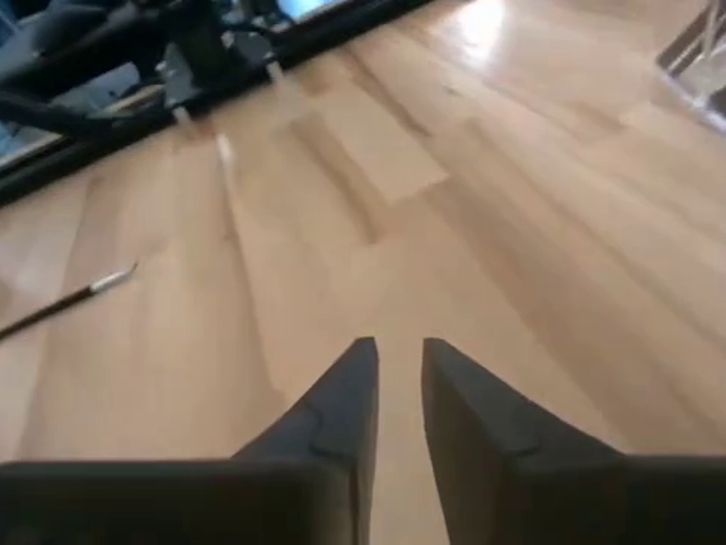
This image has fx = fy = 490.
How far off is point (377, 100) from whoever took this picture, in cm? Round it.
40 cm.
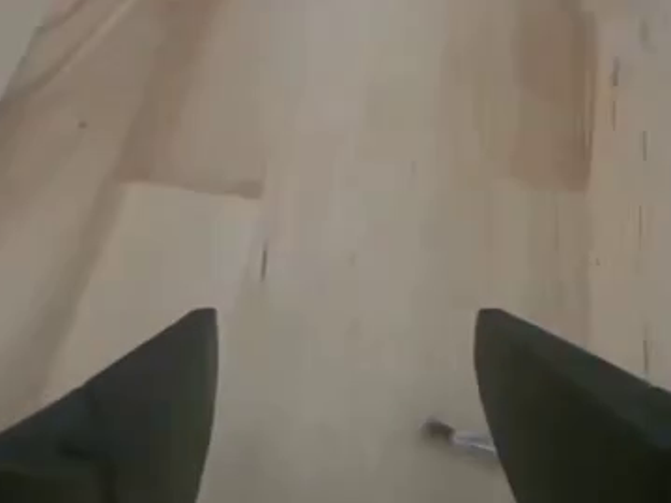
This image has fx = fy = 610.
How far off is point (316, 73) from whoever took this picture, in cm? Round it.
20 cm.
